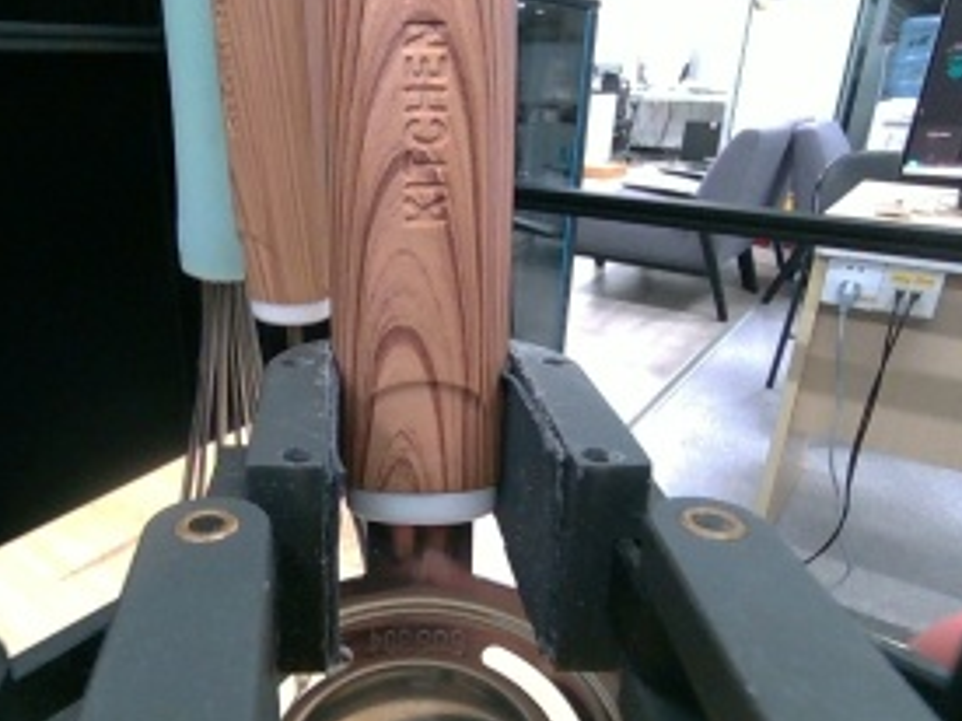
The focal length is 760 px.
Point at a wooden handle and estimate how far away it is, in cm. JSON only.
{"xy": [421, 29], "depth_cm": 9.1}
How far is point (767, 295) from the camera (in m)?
3.330
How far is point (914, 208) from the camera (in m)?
1.364
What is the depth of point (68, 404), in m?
1.303
